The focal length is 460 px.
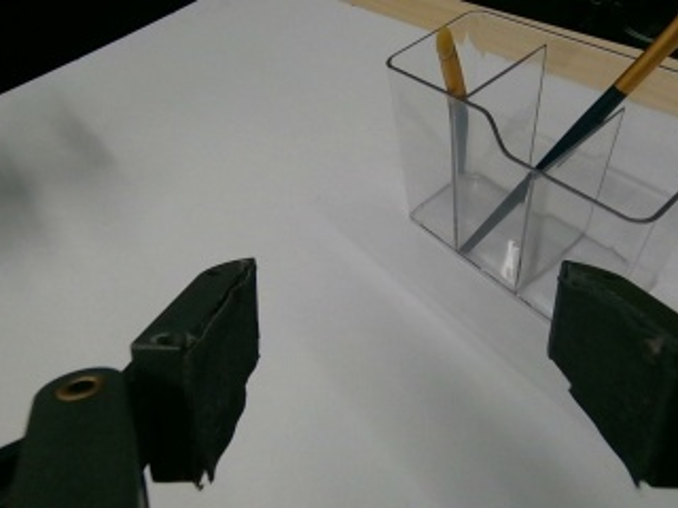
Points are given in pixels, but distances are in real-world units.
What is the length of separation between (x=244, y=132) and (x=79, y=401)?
34.0 cm

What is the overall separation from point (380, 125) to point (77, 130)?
0.293m

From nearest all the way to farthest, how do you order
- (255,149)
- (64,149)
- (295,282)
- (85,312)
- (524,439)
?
(524,439)
(295,282)
(85,312)
(255,149)
(64,149)

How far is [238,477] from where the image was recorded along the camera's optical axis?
208 millimetres

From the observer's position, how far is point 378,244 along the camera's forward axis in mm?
273

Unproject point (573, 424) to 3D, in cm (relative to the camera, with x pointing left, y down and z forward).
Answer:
(-9.9, 7.2, 18.9)

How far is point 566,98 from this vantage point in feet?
0.676

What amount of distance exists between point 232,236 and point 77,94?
317mm

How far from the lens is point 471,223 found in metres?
0.224

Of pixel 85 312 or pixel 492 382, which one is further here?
pixel 85 312

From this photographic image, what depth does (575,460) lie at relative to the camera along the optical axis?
0.592 feet

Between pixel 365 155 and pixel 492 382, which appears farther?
pixel 365 155

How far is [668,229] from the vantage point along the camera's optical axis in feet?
0.534

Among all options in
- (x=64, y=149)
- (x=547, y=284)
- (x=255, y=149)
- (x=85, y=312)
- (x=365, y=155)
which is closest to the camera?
(x=547, y=284)

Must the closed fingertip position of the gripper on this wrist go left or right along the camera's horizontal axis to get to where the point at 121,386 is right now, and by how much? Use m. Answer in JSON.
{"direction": "left", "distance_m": 0.045}

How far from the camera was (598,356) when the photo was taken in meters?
0.080

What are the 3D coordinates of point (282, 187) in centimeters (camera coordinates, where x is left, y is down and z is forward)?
(3.9, -4.7, 32.5)

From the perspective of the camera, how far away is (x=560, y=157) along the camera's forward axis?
0.179 meters

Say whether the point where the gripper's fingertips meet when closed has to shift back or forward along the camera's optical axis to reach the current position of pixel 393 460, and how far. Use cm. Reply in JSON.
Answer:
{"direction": "forward", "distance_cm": 8.5}

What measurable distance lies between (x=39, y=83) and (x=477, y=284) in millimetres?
540

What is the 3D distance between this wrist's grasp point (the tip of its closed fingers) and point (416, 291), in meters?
0.140

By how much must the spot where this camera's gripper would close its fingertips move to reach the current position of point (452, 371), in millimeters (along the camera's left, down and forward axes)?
(-40, 49, 103)

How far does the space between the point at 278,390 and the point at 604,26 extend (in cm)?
171.2

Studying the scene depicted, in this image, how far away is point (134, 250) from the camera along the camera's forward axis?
317 millimetres

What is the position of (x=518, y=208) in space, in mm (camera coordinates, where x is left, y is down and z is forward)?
(-74, -19, 186)

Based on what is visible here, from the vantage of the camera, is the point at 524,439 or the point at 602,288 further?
the point at 524,439

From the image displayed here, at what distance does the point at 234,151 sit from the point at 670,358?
1.122ft
